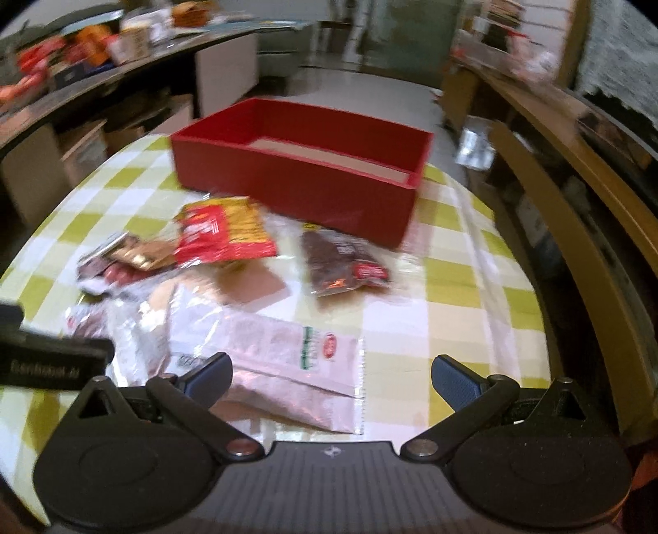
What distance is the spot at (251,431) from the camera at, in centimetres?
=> 18 centimetres
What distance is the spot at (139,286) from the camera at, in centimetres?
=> 22 centimetres
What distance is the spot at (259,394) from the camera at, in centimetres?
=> 16 centimetres
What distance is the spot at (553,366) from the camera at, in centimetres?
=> 38 centimetres
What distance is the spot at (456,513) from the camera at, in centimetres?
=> 4 centimetres
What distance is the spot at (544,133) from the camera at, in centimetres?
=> 37 centimetres
